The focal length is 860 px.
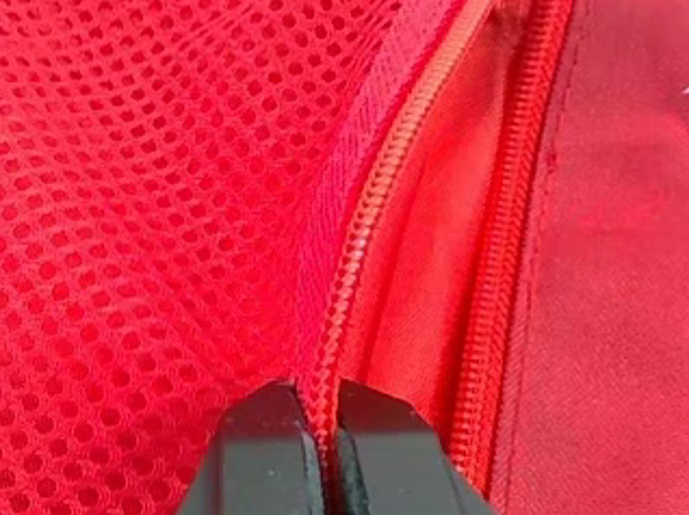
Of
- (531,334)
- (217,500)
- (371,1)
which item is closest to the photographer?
(217,500)

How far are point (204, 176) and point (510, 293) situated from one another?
0.05m

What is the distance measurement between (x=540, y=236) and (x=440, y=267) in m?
0.02

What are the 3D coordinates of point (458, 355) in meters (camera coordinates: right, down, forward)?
(0.014, 0.013, 0.110)

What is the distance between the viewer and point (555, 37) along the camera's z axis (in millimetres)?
140

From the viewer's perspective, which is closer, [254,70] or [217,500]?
[217,500]

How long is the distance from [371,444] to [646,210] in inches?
2.95

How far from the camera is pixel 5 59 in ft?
0.45

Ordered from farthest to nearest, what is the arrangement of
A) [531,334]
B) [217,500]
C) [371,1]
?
[371,1], [531,334], [217,500]

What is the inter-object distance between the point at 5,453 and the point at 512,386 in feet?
0.21

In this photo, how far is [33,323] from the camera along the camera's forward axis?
108 mm

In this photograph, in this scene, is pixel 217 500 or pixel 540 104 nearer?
pixel 217 500

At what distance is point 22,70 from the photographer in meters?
0.14

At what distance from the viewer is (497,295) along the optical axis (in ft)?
0.38

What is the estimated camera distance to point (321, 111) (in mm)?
132

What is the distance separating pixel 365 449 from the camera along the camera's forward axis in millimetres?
74

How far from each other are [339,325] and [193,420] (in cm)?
2.5

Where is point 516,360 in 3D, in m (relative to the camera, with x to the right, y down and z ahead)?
(0.022, 0.013, 0.111)

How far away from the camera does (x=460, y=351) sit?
0.360ft

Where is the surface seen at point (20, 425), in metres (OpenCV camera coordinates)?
(-0.041, 0.021, 0.102)

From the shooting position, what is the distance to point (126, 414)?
10.3cm

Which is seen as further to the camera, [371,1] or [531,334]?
[371,1]

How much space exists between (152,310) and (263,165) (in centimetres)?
3.1
